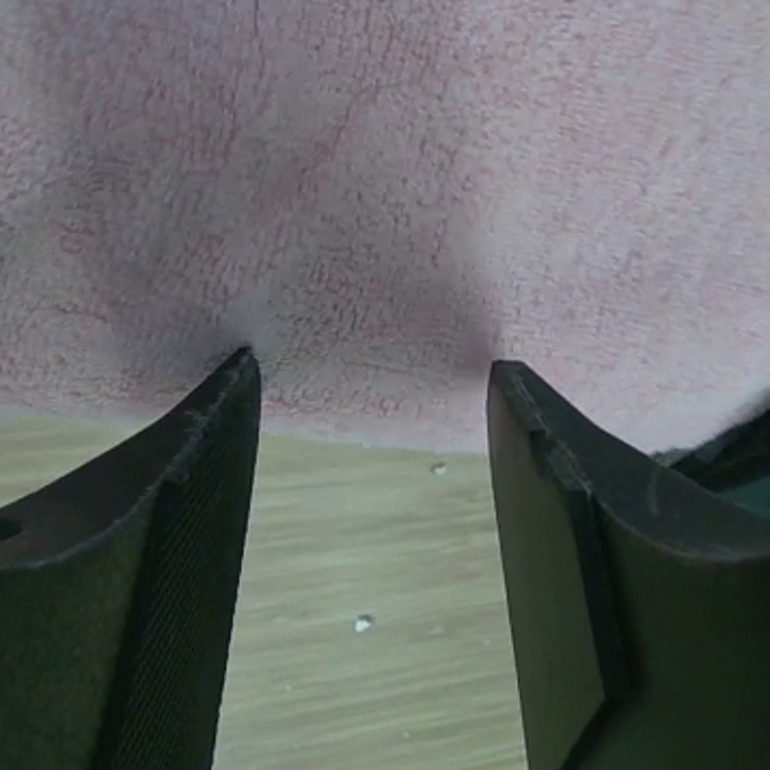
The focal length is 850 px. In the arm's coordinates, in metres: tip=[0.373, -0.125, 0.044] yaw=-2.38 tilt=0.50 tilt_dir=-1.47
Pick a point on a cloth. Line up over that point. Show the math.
Cloth: at (393, 67)
Spot straight below the gripper: (350, 319)
Error right in the image ~ 0.007 m
Error up in the image ~ 0.049 m
Image right, in the arm's axes = (cos(yaw), sin(yaw)) = (cos(-2.38), sin(-2.38)) = (-0.724, -0.690)
Image up, in the arm's axes = (-sin(yaw), cos(yaw)) = (0.690, -0.724)
Move = error right * image right + error up * image up = 0.007 * (-0.724, -0.690) + 0.049 * (0.690, -0.724) = (0.029, -0.040) m
Target = tip + move = (0.373, -0.125) + (0.029, -0.040) = (0.402, -0.165) m
Length of the move = sqrt(0.029**2 + (-0.040)**2) = 0.049 m
Lined up before the move (within 0.02 m)? 0.049 >= 0.02, so no
